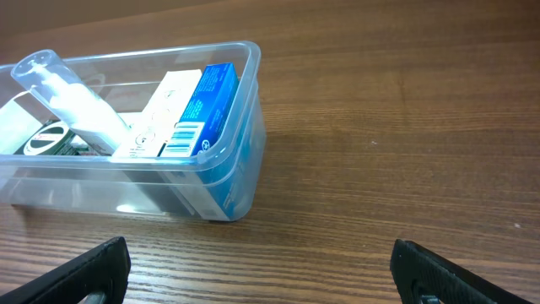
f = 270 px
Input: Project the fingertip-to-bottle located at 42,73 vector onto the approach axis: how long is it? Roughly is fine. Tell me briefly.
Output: Approximately 12 cm.
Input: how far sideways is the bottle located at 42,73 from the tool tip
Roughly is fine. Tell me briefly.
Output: Roughly 15 cm to the left.
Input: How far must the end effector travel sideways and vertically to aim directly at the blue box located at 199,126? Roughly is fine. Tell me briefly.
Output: Just 5 cm to the left and 1 cm up.
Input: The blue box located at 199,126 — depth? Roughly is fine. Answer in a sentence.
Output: I'd say 20 cm.
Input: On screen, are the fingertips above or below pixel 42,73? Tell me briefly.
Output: In the shot, the fingertips are below pixel 42,73.
